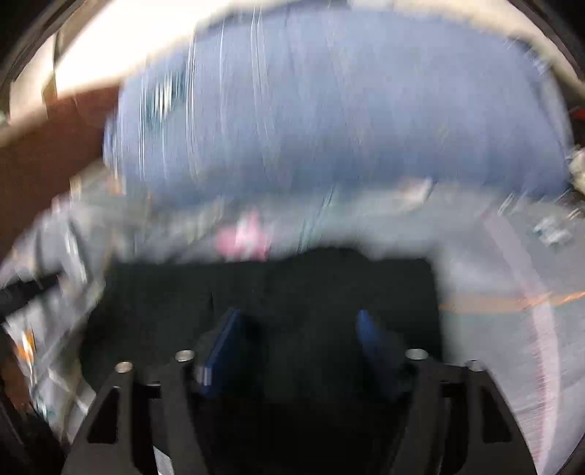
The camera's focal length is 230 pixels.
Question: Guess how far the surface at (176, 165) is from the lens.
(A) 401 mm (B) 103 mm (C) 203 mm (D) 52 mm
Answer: A

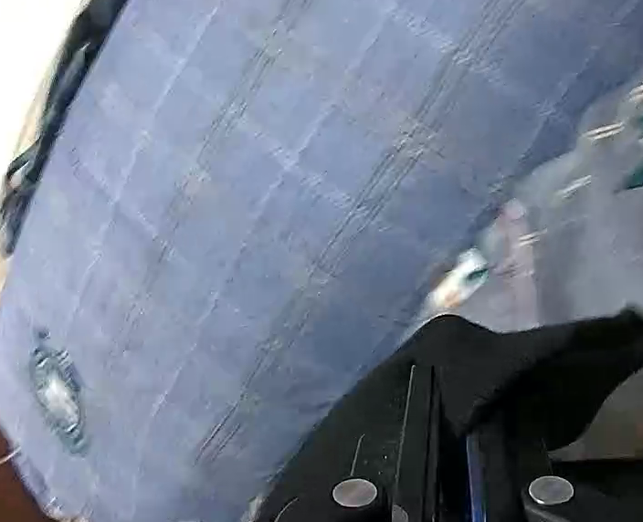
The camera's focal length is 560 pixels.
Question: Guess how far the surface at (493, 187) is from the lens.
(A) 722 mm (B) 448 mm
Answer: B

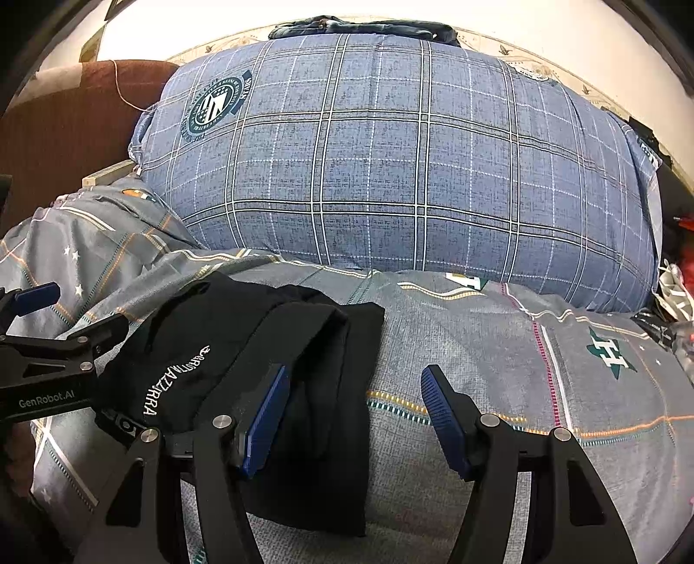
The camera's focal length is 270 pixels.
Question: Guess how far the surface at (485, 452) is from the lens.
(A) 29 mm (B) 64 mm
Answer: B

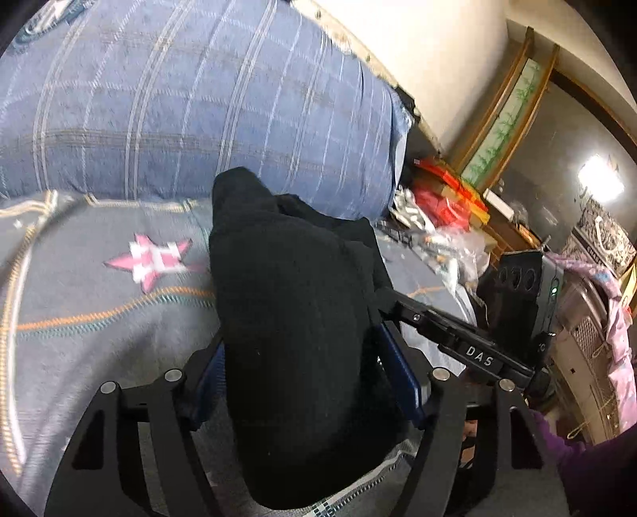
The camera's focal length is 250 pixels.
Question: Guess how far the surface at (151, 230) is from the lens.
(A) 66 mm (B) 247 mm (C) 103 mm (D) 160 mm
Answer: B

